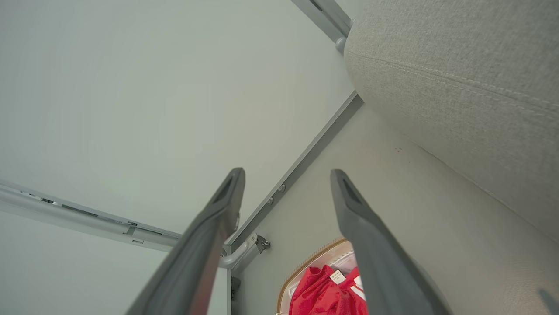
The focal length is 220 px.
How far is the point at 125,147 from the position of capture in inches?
27.33

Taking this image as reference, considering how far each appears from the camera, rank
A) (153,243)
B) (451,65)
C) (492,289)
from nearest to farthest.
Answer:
(451,65), (492,289), (153,243)

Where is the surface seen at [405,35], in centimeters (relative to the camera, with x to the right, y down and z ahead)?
(15.5, -14.8, 25.7)

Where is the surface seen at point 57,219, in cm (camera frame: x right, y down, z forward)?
(-71.8, 20.7, 66.1)

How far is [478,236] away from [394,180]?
212 mm

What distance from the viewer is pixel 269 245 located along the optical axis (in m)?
0.869

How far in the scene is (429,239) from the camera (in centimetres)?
44.1

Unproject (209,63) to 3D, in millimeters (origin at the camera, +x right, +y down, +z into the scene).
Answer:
(-202, -270, 620)

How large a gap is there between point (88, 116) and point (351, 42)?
2.435 ft

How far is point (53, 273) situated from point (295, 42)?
0.941 meters

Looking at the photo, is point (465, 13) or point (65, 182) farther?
point (65, 182)

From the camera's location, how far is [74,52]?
0.533 m

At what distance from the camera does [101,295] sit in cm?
58.4

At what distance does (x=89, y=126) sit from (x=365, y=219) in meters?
0.834

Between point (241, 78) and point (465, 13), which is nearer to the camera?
point (465, 13)

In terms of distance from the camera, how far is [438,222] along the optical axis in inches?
17.34

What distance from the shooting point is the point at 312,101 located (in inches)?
28.90

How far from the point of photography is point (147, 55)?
1.900 ft

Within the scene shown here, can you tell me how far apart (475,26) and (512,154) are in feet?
0.383

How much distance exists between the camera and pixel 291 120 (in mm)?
756

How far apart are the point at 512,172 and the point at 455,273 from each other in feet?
0.988

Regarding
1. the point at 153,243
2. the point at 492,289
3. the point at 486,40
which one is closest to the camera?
the point at 486,40

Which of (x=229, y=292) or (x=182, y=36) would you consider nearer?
(x=182, y=36)
